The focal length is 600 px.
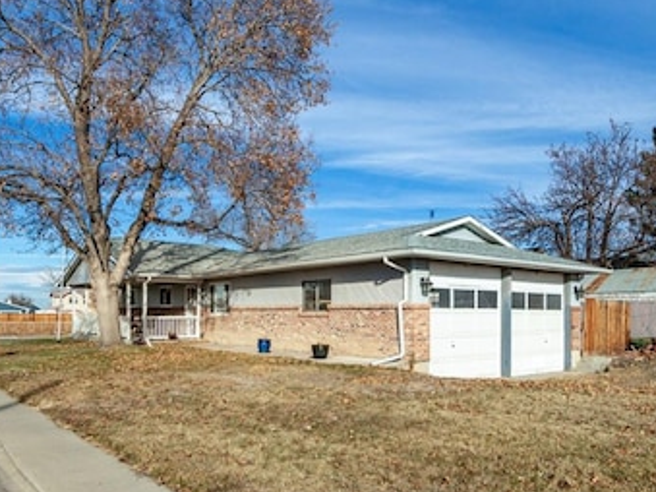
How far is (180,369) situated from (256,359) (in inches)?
103

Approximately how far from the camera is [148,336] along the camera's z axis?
23651mm

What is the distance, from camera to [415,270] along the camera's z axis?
1451 cm

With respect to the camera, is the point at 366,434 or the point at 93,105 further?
the point at 93,105

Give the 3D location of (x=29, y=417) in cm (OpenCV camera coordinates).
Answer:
(-440, 258, 906)

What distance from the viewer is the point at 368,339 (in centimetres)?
1546

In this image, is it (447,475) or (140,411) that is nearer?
(447,475)

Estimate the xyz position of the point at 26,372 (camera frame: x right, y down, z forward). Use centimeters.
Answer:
(-705, 304, 1446)

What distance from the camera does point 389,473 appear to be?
16.8 feet

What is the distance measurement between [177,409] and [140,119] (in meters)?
12.2

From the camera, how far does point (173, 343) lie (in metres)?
22.2

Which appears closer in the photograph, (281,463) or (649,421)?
(281,463)

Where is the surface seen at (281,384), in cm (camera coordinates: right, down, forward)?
(-85, 259, 1099)

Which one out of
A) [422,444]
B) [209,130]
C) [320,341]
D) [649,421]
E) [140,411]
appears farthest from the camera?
[209,130]

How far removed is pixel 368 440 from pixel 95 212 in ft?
56.3

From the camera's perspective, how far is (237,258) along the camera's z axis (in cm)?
2368

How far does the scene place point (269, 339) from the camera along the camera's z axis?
1935 centimetres

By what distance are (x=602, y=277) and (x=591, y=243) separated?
3368 mm

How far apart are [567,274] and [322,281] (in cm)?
833

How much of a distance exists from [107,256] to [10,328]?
29513 mm

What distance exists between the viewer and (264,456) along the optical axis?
5929 millimetres

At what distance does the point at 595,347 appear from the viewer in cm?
2133

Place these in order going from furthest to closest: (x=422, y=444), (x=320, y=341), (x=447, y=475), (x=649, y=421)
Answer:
(x=320, y=341), (x=649, y=421), (x=422, y=444), (x=447, y=475)
